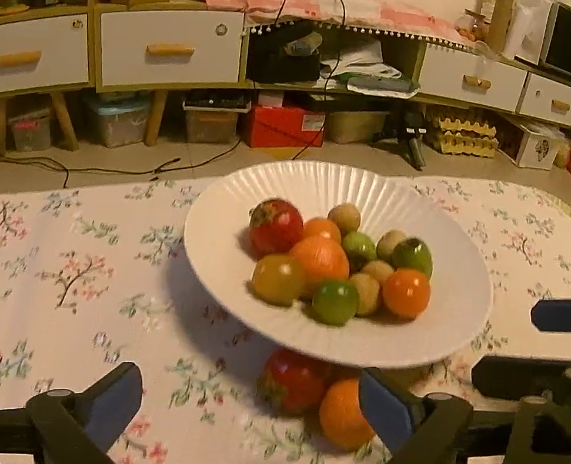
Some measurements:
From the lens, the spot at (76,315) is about 24.7cm away.
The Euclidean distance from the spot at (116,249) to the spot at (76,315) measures 6.9cm.
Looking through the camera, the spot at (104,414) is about 10.8cm away.
